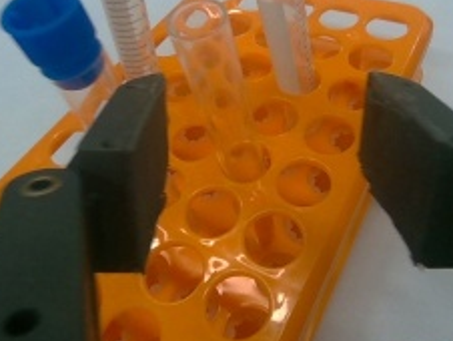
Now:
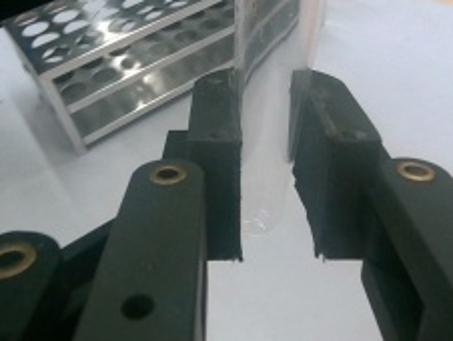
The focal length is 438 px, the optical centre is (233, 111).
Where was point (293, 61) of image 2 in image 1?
moved
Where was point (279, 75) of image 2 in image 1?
moved
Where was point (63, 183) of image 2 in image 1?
out of view
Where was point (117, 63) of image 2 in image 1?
out of view
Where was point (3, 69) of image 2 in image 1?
out of view
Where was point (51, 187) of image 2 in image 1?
out of view
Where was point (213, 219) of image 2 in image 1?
on the gripper
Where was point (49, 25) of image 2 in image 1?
out of view
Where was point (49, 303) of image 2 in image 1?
on the gripper
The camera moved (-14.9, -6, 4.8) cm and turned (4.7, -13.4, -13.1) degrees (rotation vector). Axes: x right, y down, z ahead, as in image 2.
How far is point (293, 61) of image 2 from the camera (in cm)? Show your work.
Match in image 1: it moved, so can't triangulate
Estimated depth ≈ 7.7 cm
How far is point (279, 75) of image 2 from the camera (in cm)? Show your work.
Match in image 1: it moved, so can't triangulate
Estimated depth ≈ 7.9 cm
